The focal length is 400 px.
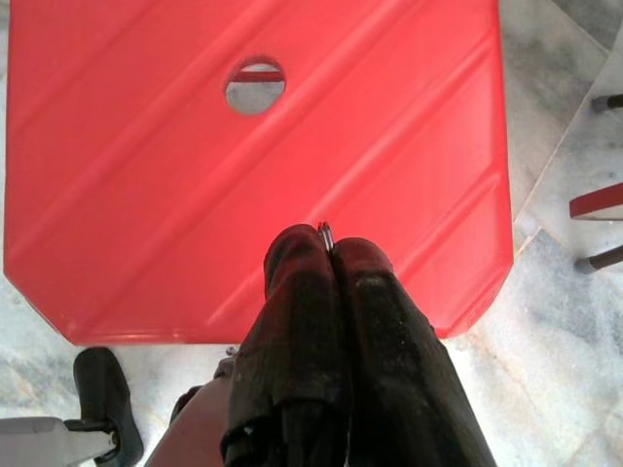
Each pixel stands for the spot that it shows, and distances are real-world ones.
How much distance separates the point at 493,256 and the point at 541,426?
581 mm

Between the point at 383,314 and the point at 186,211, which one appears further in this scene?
the point at 186,211

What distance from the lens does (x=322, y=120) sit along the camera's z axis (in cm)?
18.8

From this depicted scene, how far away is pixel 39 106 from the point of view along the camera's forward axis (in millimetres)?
191

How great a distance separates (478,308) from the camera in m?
0.184

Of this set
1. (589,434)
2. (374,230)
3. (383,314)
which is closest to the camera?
(383,314)

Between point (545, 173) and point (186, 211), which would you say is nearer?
point (186, 211)

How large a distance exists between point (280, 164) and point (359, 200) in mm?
41

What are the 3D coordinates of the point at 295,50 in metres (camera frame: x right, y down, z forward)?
(-0.006, -0.087, 0.189)

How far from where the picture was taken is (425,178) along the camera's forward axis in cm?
18.6

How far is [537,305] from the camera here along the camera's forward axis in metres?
0.608

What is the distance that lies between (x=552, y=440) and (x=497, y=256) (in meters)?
0.598

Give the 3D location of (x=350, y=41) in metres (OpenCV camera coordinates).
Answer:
(0.022, -0.092, 0.190)

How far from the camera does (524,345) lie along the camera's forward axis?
0.605m

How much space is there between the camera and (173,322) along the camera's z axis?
0.186m

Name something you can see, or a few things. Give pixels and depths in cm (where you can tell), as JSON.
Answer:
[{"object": "red stool", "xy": [194, 194], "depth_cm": 18.7}, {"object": "key ring", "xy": [325, 231]}]

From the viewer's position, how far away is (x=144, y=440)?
0.602 meters

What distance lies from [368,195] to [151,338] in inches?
4.91
